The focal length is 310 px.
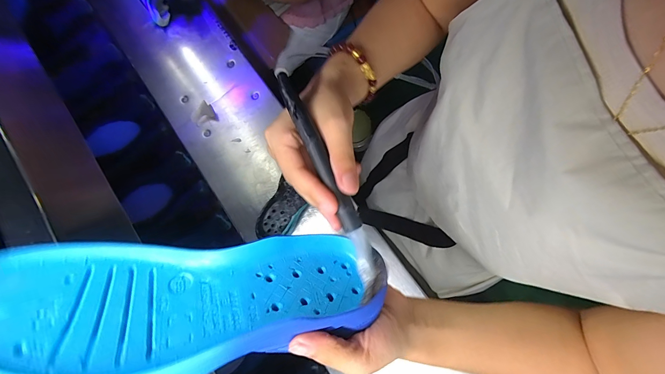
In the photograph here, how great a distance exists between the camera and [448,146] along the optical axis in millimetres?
274

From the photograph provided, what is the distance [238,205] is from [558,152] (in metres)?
0.619

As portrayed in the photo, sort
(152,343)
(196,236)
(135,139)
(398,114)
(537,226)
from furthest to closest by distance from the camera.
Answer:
(135,139), (196,236), (398,114), (537,226), (152,343)

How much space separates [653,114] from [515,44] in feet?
0.254

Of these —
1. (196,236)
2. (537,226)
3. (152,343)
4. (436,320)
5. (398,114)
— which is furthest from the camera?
(196,236)

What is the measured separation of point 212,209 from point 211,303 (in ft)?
1.869

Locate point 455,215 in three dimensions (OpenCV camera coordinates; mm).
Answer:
(124, 29, 318)

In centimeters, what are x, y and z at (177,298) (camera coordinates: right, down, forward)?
(-10.0, 7.2, 20.4)

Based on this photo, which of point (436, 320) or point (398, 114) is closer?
point (436, 320)

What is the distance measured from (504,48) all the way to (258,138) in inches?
23.11

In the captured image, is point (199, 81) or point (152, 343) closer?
point (152, 343)

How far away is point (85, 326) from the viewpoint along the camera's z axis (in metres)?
0.174

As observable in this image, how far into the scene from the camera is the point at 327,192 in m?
0.217

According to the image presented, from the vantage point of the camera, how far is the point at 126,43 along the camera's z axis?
0.795 m

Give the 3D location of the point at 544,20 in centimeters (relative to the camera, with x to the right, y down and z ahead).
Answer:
(11.4, -9.0, 17.0)

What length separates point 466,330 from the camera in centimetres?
25.6

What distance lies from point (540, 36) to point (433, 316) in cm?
20.7

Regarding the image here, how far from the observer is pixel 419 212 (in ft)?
1.561

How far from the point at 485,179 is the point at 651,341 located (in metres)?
0.147

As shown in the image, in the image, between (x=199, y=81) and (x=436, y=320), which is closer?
(x=436, y=320)

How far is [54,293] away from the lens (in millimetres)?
181

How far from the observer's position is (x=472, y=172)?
25.3 centimetres

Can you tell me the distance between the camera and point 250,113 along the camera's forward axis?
732 mm
